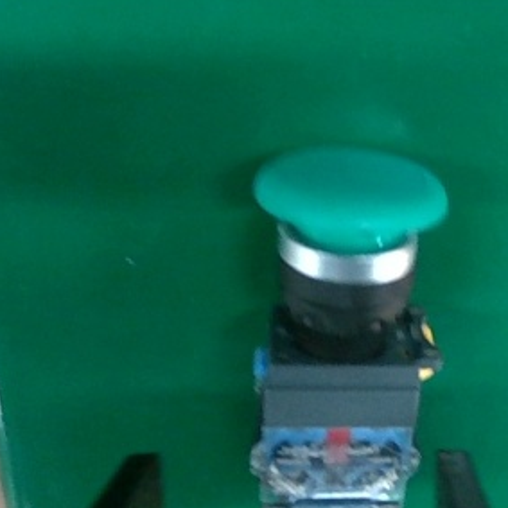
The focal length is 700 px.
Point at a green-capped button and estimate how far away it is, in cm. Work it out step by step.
Location: (350, 200)
Edge pixels: (257, 201), (446, 201)
Apparent span = 446 − 257 = 189 px
Real span ≈ 4.0 cm
Depth = focal length × real span ÷ apparent span = 700 × 4.0 ÷ 189 = 14.8 cm
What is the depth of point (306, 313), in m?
0.150
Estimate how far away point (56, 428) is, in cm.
17.9
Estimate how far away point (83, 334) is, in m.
0.171
